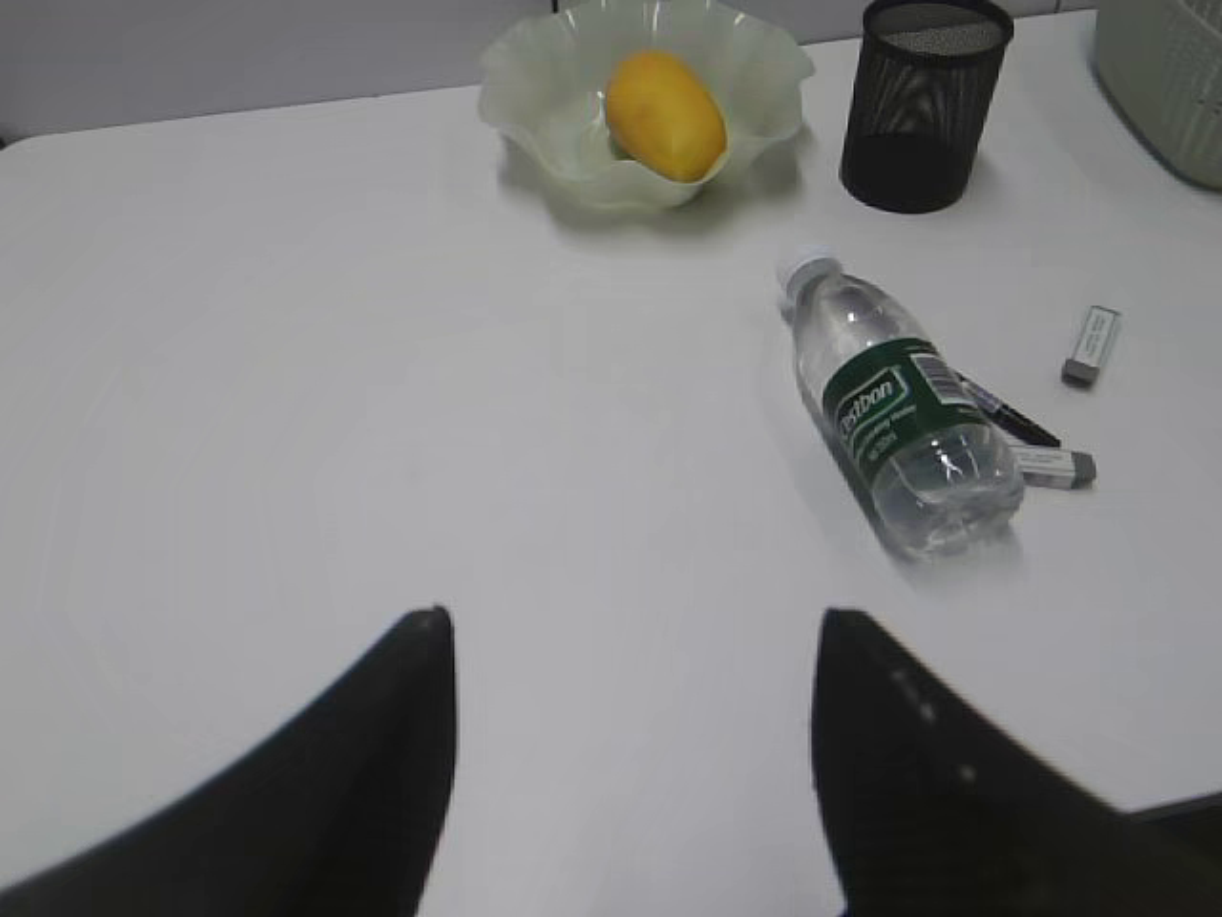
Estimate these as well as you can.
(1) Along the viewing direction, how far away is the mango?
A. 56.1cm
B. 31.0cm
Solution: A
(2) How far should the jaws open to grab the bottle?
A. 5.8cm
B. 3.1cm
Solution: A
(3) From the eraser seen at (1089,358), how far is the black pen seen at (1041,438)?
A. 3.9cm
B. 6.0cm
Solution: B
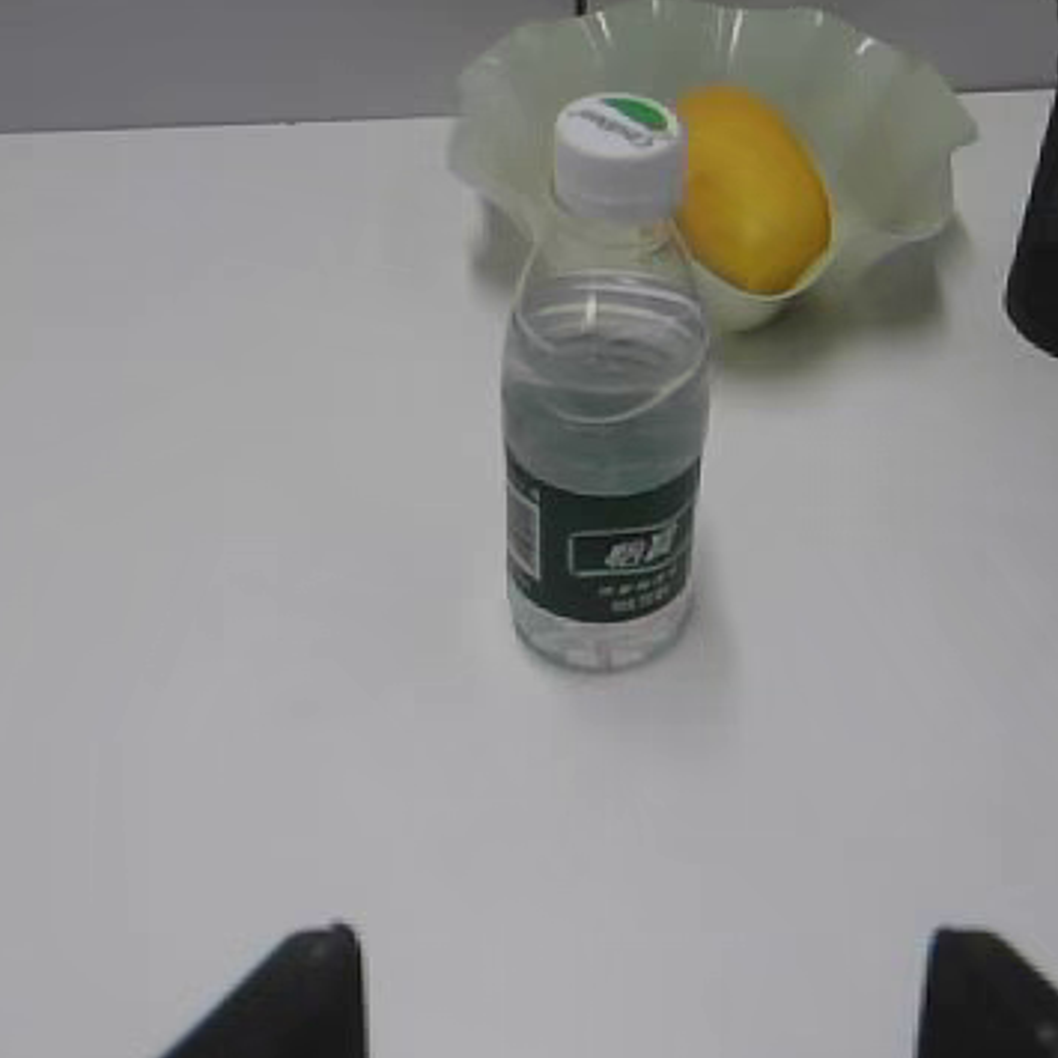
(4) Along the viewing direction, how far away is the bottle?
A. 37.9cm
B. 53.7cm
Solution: A
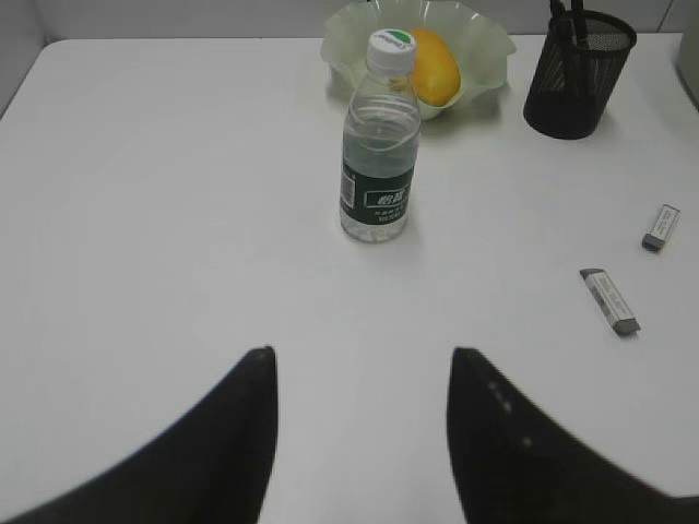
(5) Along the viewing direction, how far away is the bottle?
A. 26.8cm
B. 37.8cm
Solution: B
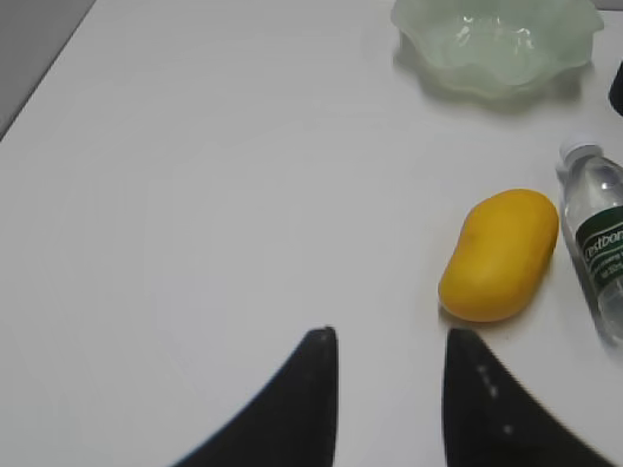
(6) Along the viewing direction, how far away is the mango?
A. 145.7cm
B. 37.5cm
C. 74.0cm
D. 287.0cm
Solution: B
